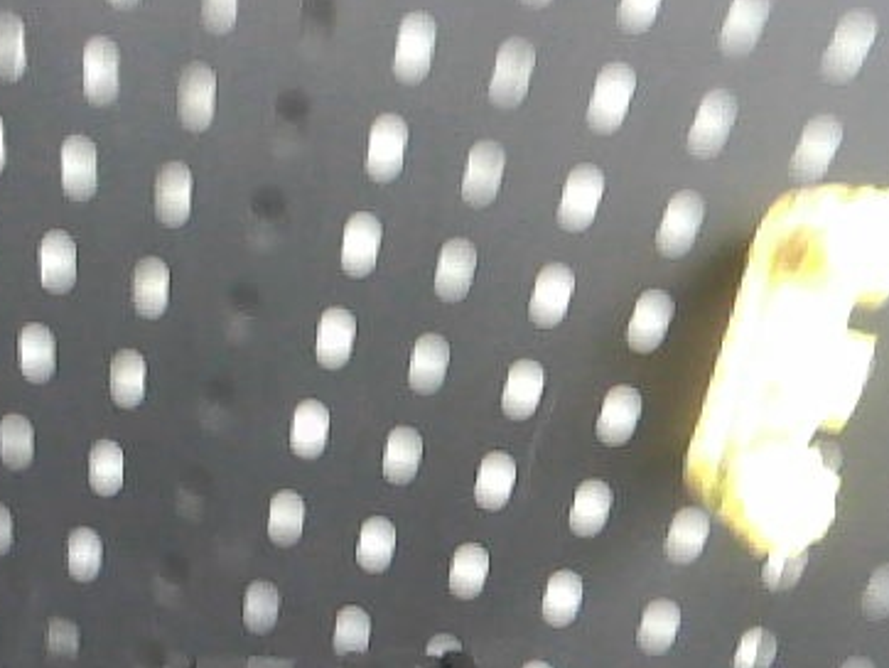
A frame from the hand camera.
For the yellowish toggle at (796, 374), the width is 24 millimetres.
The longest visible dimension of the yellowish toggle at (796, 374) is 59 millimetres.
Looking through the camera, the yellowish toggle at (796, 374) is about 189 millimetres away.
